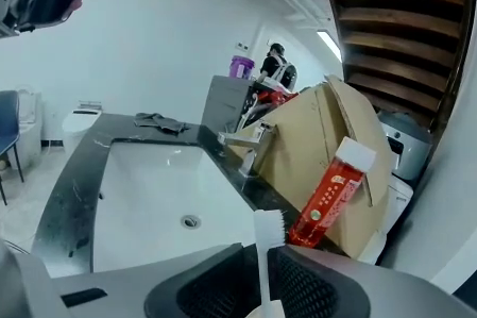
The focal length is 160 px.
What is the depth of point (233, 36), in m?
1.97
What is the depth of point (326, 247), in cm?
29.8
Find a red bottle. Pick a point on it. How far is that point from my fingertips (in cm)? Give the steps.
Where the fingertips would meet: pixel (249, 239), depth ≈ 10.7 cm
Red bottle: pixel (352, 161), depth ≈ 21.3 cm
Forward = object depth − fingertip depth = 21.3 − 10.7 = 10.6 cm
Right of the fingertips ≈ 14.1 cm
Down from the fingertips ≈ -5.8 cm
Distance = √(forward² + right² + down²) = √(10.6² + 14.1² + (-5.8)²) = 18.6 cm
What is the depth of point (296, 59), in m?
2.71
